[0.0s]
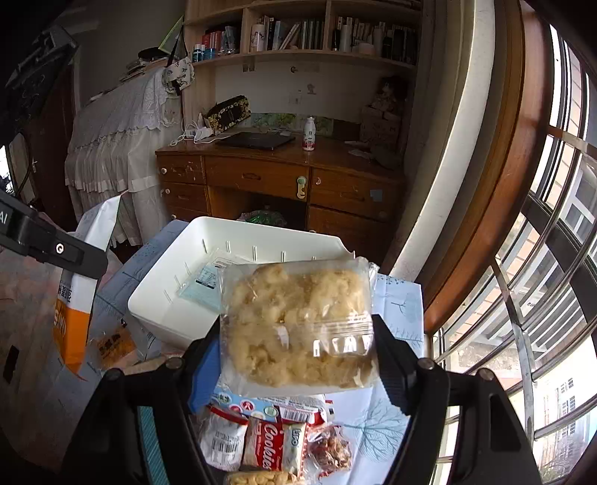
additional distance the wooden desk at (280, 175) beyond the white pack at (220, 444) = 0.674 m
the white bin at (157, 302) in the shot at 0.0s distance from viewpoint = 0.329 m
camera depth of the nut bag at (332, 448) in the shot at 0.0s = 0.195 m
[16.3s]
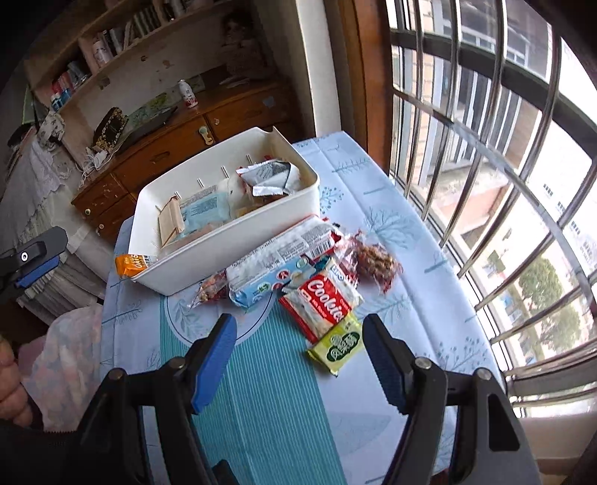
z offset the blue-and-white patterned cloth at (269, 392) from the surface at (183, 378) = 0.174 m
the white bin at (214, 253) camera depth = 0.303 m
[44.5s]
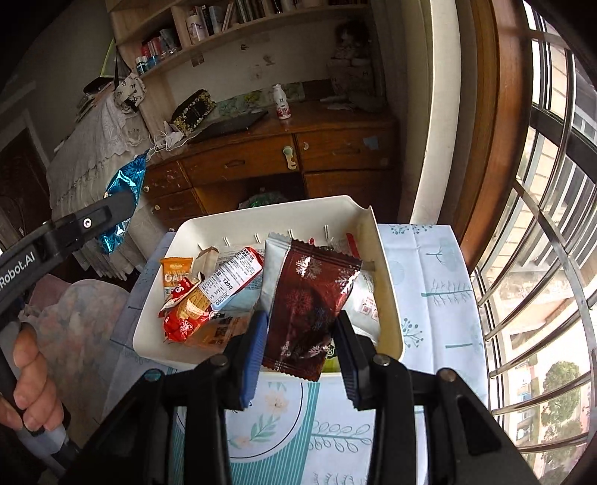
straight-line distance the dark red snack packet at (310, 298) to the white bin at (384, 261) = 0.153 m
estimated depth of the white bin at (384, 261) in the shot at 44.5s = 0.240 m
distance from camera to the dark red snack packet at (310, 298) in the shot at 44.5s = 0.117 m
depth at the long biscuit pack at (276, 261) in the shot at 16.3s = 0.272 m
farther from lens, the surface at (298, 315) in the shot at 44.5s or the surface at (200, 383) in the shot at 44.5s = The surface at (298, 315) in the shot at 44.5s
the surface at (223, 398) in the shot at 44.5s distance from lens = 0.065 m
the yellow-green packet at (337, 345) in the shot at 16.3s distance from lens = 0.242 m
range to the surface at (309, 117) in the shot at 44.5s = 0.709 m
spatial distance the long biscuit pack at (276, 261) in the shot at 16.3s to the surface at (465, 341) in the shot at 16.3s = 0.266 m
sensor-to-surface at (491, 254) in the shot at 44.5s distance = 0.546 m
